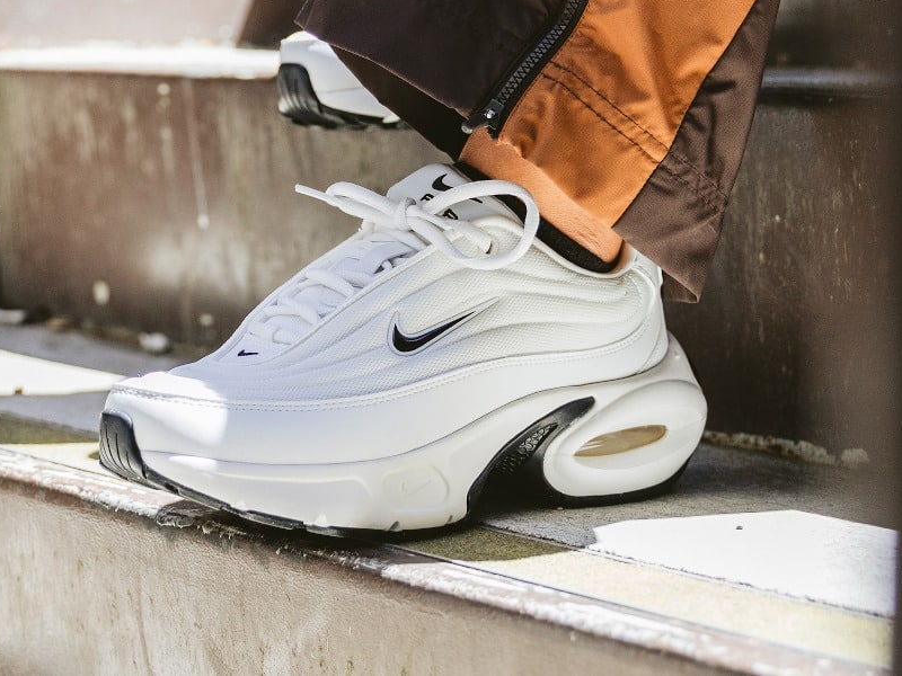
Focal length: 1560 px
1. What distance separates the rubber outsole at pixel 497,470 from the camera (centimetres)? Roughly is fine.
75 centimetres
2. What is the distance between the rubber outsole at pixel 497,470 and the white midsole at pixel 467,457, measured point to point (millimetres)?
32 millimetres
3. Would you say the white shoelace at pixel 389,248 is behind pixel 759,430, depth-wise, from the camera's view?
no
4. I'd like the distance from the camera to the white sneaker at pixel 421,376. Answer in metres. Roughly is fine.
0.72 metres
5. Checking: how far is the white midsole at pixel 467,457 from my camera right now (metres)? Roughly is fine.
0.73 metres
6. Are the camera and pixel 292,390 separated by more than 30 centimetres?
yes
